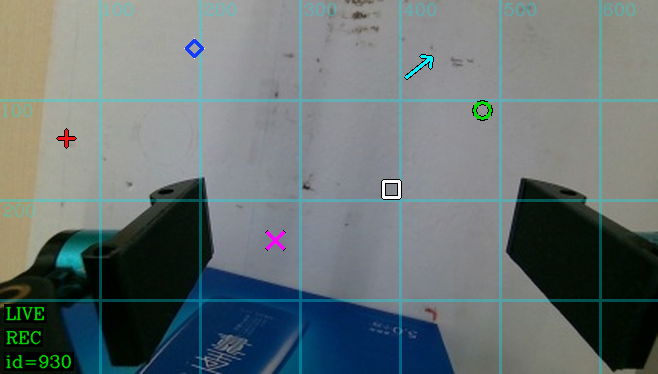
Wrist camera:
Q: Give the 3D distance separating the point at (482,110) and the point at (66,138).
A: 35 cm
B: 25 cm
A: A
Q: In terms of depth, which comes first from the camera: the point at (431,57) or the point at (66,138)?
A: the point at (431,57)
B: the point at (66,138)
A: A
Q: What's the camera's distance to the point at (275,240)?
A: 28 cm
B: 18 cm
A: A
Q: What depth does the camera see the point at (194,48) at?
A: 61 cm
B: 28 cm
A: B
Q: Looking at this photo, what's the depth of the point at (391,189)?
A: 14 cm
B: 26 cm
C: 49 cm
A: B
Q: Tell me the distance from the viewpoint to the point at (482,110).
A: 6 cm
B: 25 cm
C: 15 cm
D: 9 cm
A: B
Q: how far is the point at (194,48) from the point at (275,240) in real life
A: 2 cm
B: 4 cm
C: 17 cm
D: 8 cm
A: C
